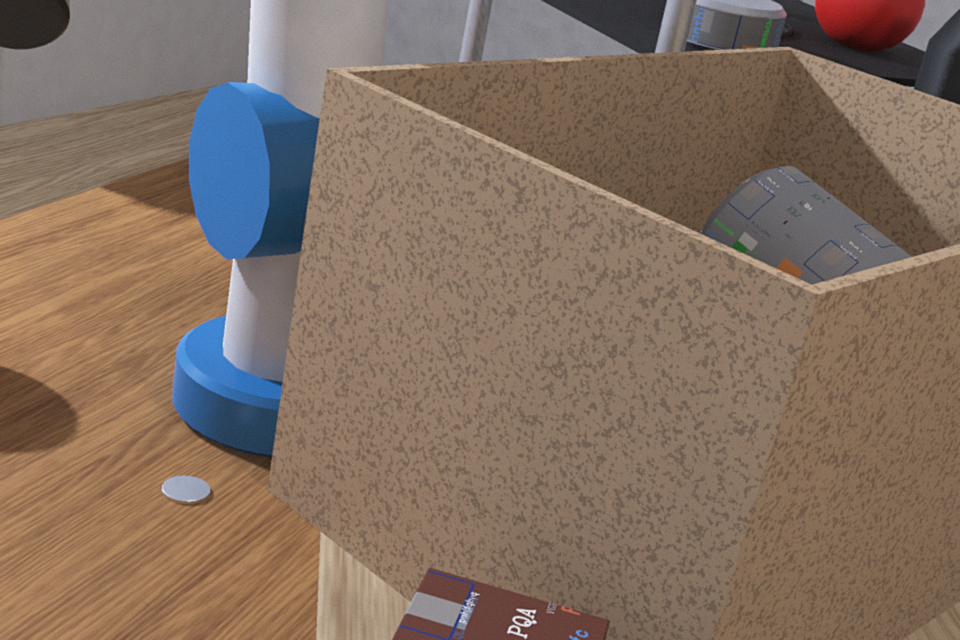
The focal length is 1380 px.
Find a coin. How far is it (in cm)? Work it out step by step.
Pixel: (186, 489)
Endpoints: (162, 490), (210, 490)
Size in pixels = 210 - 162 = 48 px
Physical size: about 2.3 cm
Distance = focal length * physical size / size in pixels = 1380 * 2.3 / 48 = 66.1 cm
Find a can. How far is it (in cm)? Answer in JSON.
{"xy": [736, 24], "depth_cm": 95.2}
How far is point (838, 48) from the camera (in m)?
1.078
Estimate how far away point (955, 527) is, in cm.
66.9
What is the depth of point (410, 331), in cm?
60.5
